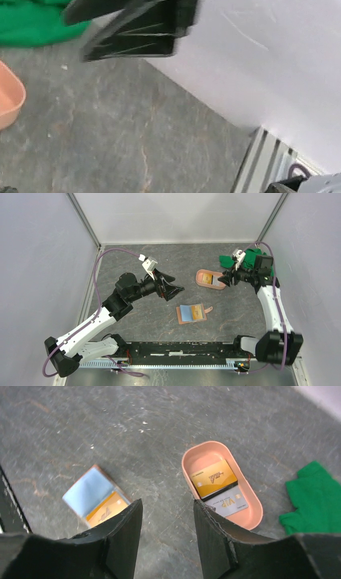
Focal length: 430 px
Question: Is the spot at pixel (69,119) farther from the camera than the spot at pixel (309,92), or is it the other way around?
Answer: spot at pixel (309,92)

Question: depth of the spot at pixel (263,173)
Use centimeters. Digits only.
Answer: 74.8

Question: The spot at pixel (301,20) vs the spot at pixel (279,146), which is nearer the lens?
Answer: spot at pixel (301,20)

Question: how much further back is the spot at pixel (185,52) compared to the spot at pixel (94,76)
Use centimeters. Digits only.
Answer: 10.9

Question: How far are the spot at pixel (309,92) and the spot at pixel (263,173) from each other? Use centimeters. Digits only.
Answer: 16.3

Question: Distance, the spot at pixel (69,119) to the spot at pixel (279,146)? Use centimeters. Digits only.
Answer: 41.4

